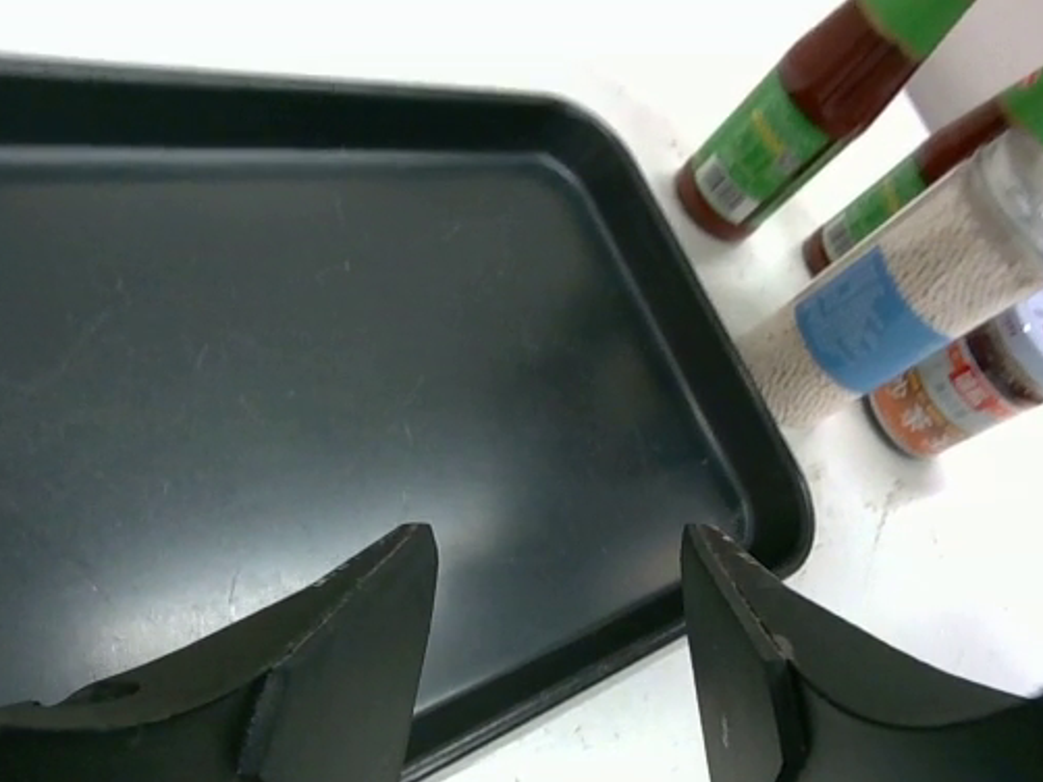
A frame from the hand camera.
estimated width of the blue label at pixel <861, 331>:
1.8 in
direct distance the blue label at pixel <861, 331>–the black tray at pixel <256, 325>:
9.5 in
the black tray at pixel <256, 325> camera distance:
10.7 in
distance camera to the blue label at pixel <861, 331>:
13.6 in
